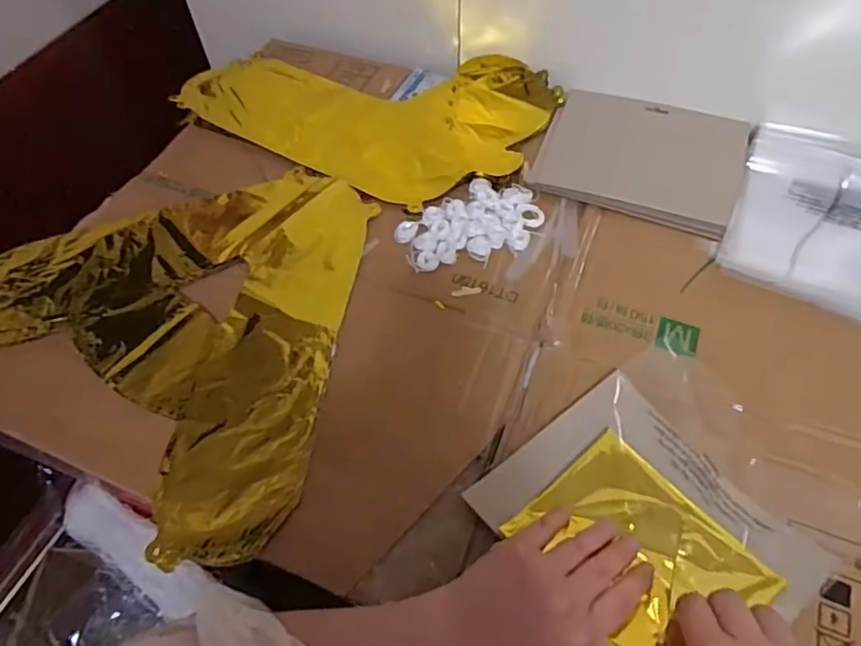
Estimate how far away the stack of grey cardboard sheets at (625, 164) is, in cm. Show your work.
Edges: (548, 128), (741, 183)
Real size ≈ 20.4 cm
Size in pixels = √((741 - 548)² + (183 - 128)²) = 201 px
Focal length ≈ 620 px
Depth = focal length · real size / size in pixels = 620 · 20.4 / 201 = 62.9 cm
